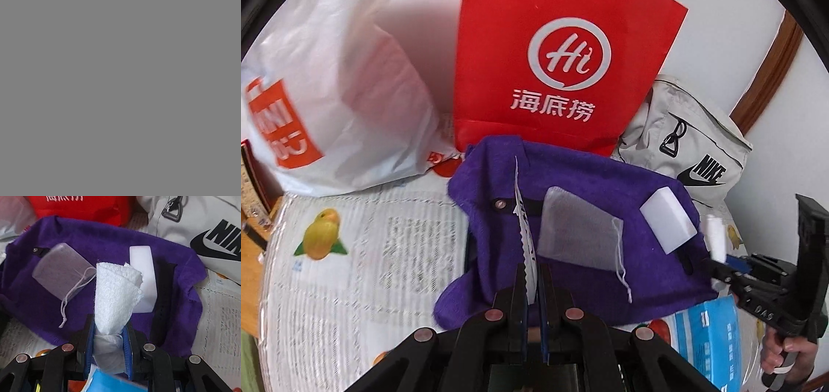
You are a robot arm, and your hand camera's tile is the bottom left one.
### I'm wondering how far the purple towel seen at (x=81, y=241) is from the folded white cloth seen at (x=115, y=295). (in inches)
8.6

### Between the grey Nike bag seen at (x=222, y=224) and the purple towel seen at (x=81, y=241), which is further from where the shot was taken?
purple towel

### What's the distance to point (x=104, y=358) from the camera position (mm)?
104

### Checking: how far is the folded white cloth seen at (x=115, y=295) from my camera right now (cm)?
9.9

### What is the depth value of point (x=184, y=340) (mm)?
160

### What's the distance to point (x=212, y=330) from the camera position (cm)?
19.3

